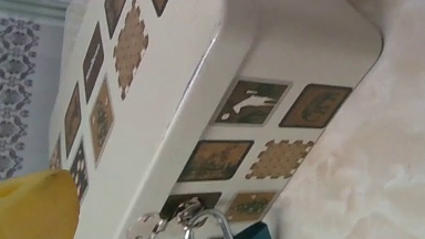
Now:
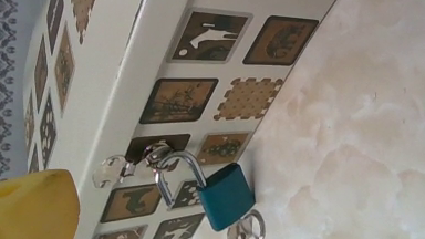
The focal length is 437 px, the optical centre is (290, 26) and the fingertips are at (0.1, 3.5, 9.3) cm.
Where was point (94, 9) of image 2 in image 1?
[140, 68]
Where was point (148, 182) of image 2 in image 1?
[176, 238]
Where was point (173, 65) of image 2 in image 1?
[214, 128]
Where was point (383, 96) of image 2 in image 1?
[417, 168]
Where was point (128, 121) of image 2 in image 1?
[168, 181]
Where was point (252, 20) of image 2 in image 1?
[292, 87]
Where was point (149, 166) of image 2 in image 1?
[180, 223]
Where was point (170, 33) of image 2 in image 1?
[217, 101]
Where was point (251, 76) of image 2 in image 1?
[285, 139]
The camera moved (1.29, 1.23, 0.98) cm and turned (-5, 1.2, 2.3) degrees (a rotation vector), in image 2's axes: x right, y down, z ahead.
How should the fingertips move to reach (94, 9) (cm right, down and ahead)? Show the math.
In image 1: (140, 68)
Lens distortion: small
Corrected for the turn = (140, 68) rotated by (5, -1.2, -2.3) degrees = (132, 36)
Disparity in x = 132 - 94 = 38 px
Pixels from centre = 132 - 290 = -158 px
Depth = (focal length * move right - pixels from centre * move ahead) / disparity = (437 * 1.29 - (-158) * 0.98) / 38 = (563.73 - (-154.84)) / 38 = 718.57 / 38 = 18.9 cm
Right of the camera = (x - centre x) * depth / focal length = (94 - 290) * 18.9 / 437 = -8.5 cm
Down from the camera = (y - centre y) * depth / focal length = (9 - 26) * 18.9 / 437 = -0.7 cm
From the fingertips = (right, down, depth) - fingertips = (-8.5, -0.7, 18.9) - (0.1, 3.5, 9.3) = (-8.6, -4.2, 9.6) cm
Between the fingers? no
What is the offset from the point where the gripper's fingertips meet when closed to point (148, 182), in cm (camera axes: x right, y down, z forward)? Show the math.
In image 1: (176, 238)
Lens distortion: small
Corrected for the turn = (176, 238) rotated by (5, -1.2, -2.3) degrees = (178, 198)
Disparity in x = 178 - 148 = 30 px
Pixels from centre = 178 - 290 = -112 px
Depth = (focal length * move right - pixels from centre * move ahead) / disparity = (437 * 1.29 - (-112) * 0.98) / 30 = (563.73 - (-109.76)) / 30 = 673.49 / 30 = 22.4 cm
Right of the camera = (x - centre x) * depth / focal length = (148 - 290) * 22.4 / 437 = -7.3 cm
Down from the camera = (y - centre y) * depth / focal length = (182 - 26) * 22.4 / 437 = 8.0 cm
From the fingertips = (right, down, depth) - fingertips = (-7.3, 8.0, 22.4) - (0.1, 3.5, 9.3) = (-7.4, 4.5, 13.1) cm
Between the fingers? no
